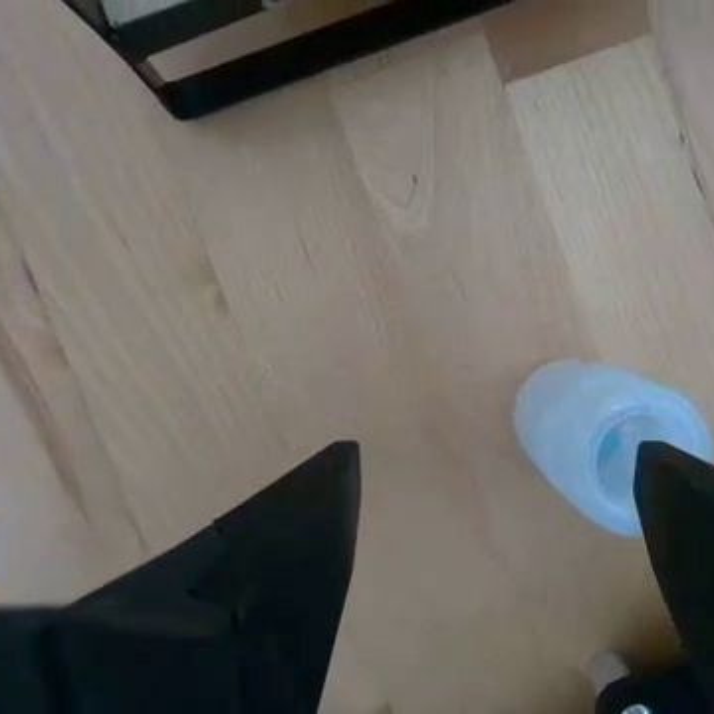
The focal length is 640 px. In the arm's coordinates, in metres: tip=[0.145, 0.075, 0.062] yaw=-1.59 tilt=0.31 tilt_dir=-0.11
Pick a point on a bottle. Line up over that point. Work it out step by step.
Bottle: pixel (574, 423)
Going straight down, the gripper lands at: (481, 402)
Error right in the image ≈ 0.017 m
Error up in the image ≈ 0.001 m
Image right, in the arm's axes = (cos(yaw), sin(yaw)) = (cos(-1.59), sin(-1.59)) = (-0.019, -1.000)
Image up, in the arm's axes = (-sin(yaw), cos(yaw)) = (1.000, -0.019)
Move = error right × image right + error up × image up = 0.017 × (-0.019, -1.000) + 0.001 × (1.000, -0.019) = (0.001, -0.017) m
New position = tip + move = (0.145, 0.075) + (0.001, -0.017) = (0.146, 0.058) m
Length of the move = √(0.001² + (-0.017)²) = 0.017 m
Lined up before the move (within 0.02 m)? 0.017 < 0.02, so yes
